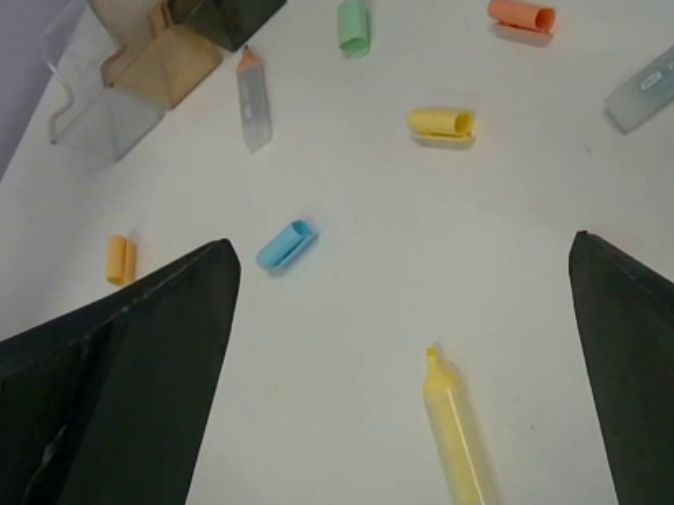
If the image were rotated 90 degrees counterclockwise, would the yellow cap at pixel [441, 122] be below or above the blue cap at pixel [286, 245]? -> above
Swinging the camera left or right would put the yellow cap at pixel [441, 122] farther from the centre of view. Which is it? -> left
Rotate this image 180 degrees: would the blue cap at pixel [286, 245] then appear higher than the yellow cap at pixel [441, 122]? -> yes
